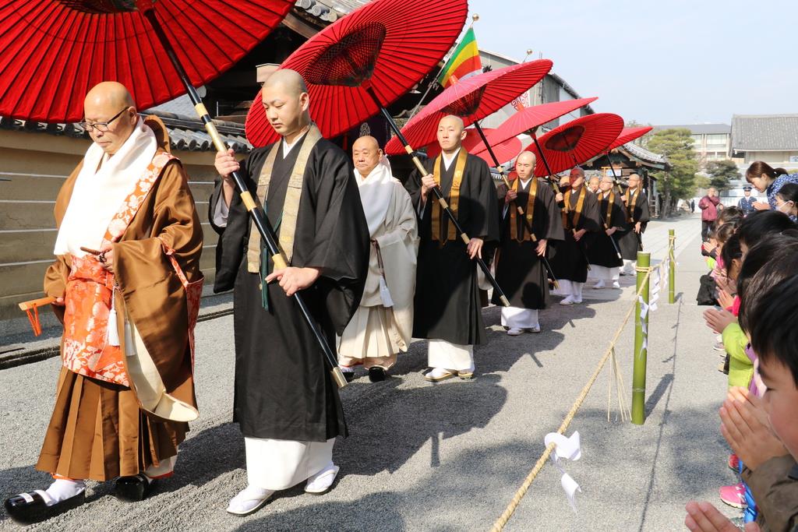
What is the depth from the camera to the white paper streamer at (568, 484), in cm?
201.0
